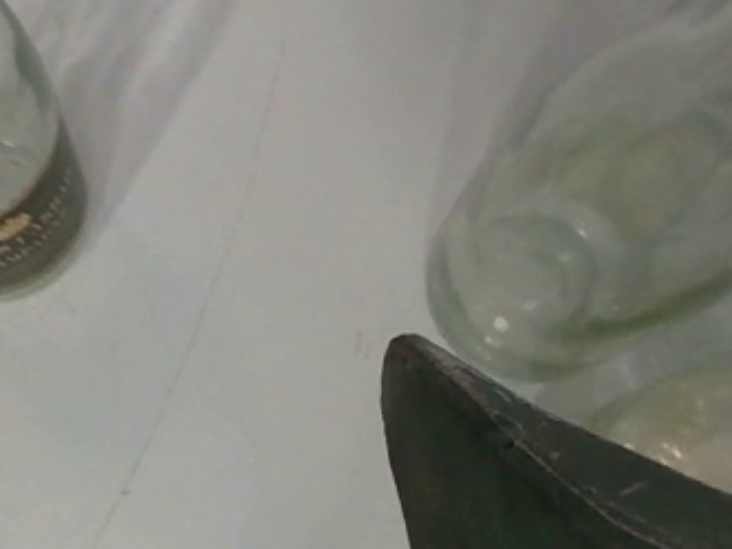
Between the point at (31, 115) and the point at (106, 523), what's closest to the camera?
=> the point at (31, 115)
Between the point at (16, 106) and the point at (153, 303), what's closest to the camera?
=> the point at (16, 106)
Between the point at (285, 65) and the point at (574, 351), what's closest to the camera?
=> the point at (574, 351)
